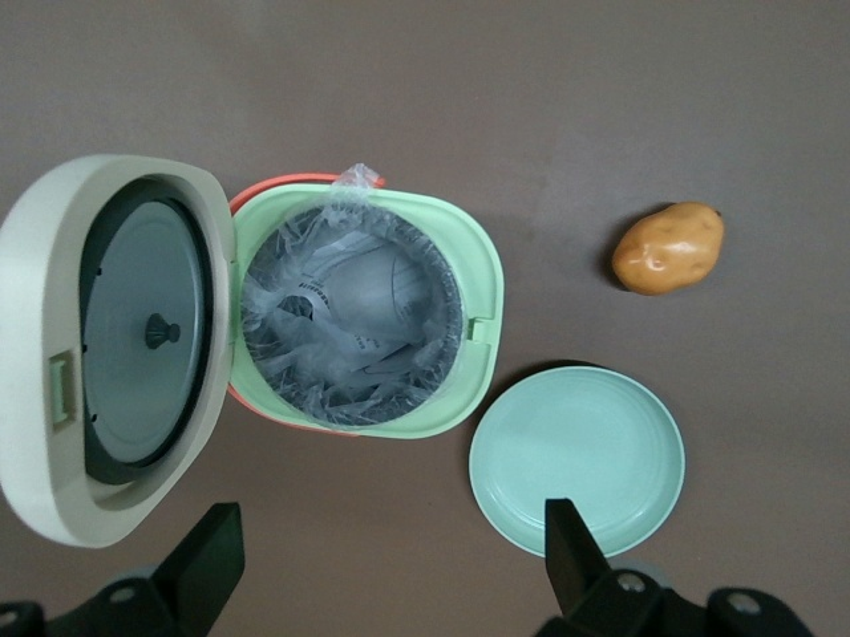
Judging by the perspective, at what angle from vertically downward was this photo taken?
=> about 12 degrees
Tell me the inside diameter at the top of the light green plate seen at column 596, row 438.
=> about 19 centimeters
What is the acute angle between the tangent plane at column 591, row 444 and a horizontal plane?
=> about 2 degrees
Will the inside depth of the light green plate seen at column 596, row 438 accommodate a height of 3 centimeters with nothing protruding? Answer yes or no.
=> no
